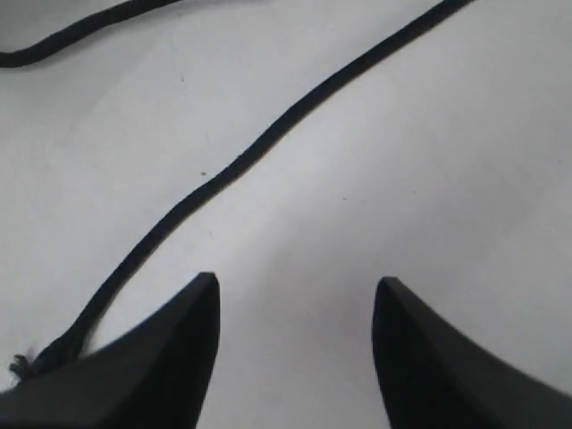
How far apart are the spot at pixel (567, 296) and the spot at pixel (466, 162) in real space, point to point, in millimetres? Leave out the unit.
68

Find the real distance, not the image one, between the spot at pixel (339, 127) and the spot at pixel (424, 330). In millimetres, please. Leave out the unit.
117

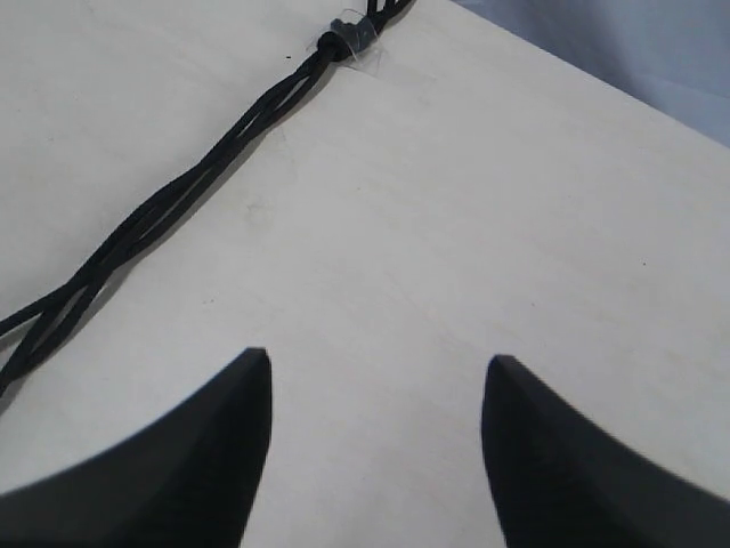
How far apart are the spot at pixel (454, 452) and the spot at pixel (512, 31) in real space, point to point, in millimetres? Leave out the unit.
686

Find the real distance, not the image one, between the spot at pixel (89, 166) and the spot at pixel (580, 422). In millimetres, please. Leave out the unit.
346

